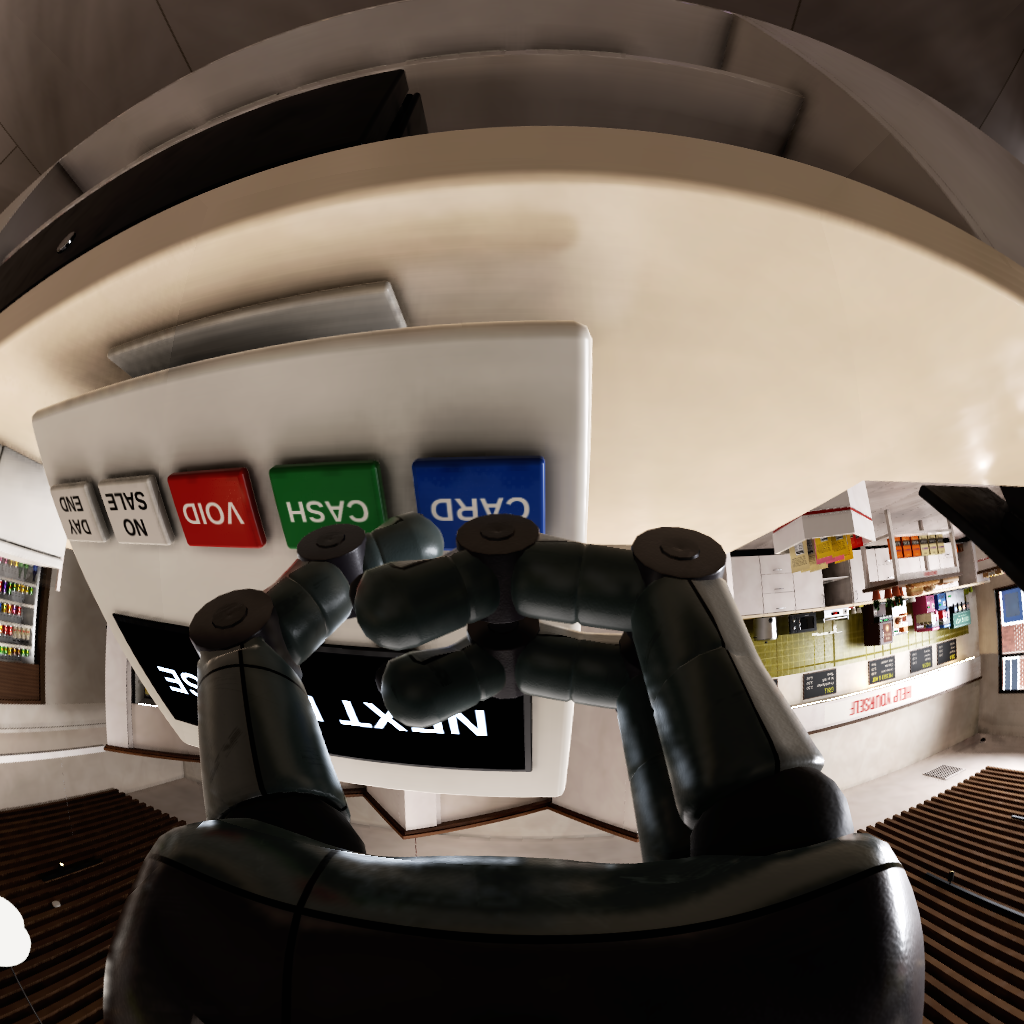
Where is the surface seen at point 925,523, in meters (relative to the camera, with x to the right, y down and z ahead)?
(5.321, 0.148, 4.066)

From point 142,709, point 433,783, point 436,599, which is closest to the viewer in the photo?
point 436,599

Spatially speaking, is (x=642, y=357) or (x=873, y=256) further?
(x=642, y=357)

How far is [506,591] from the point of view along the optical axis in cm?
8.2

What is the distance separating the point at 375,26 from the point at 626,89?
0.383 metres

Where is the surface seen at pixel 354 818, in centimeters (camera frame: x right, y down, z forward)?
(-220.1, 428.3, 501.5)

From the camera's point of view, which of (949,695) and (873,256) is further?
(949,695)

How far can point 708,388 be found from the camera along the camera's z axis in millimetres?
215

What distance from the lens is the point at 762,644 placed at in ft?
17.799

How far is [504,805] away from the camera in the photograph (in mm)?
2915

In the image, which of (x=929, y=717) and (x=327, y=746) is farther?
(x=929, y=717)

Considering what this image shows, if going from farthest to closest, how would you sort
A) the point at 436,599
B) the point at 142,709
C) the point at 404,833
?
1. the point at 142,709
2. the point at 404,833
3. the point at 436,599

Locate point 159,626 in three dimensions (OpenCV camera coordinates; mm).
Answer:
(-200, 65, 195)

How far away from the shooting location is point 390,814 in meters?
2.659

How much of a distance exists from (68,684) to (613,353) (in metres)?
6.407

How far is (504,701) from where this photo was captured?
19.8cm

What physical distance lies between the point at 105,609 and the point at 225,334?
19.8cm

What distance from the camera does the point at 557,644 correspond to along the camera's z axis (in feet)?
0.295

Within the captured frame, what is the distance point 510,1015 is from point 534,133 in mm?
184

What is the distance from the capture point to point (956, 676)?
182.43 inches

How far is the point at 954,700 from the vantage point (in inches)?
187.52

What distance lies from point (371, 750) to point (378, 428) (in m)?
0.186

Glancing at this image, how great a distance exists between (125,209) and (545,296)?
0.754 feet
